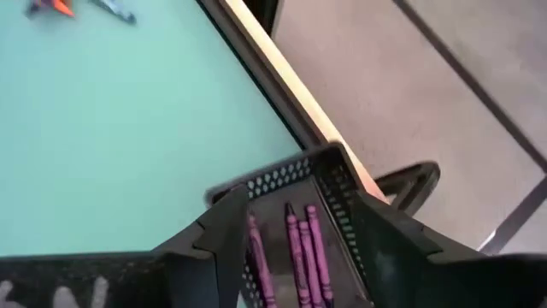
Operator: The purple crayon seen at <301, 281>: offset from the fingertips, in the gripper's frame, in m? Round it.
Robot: Shift 0.01 m right, 0.12 m down and 0.08 m forward.
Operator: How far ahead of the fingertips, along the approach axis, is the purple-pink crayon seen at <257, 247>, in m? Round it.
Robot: Approx. 0.09 m.
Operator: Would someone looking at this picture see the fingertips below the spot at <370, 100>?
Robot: Yes.
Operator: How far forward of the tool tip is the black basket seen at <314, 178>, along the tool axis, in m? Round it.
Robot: Roughly 0.14 m.
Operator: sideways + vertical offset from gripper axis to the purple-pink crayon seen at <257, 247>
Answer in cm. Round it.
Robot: Move 3 cm left and 9 cm down.
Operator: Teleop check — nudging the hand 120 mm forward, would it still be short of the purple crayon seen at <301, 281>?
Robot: No.
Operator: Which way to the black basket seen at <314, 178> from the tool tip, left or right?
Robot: Going by the photo, right.
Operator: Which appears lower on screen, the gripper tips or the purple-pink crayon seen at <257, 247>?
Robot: In the frame, the purple-pink crayon seen at <257, 247> appears lower than the gripper tips.
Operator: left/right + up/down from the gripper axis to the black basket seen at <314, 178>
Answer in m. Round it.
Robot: The sideways and vertical offset from the gripper's axis to the black basket seen at <314, 178> is 0.02 m right and 0.05 m down.
